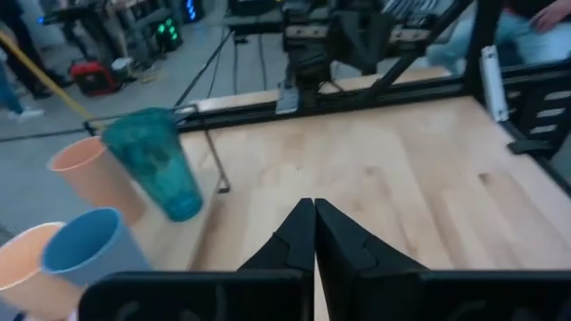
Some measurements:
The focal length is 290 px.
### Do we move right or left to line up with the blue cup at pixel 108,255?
From what I can see, left.

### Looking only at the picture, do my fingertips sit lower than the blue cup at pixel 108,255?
No.

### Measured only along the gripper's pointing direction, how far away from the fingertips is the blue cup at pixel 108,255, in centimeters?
Close to 13.7 centimeters.

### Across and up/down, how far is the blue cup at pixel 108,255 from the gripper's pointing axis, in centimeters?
Move the gripper 18.7 centimeters to the left and 12.6 centimeters down.

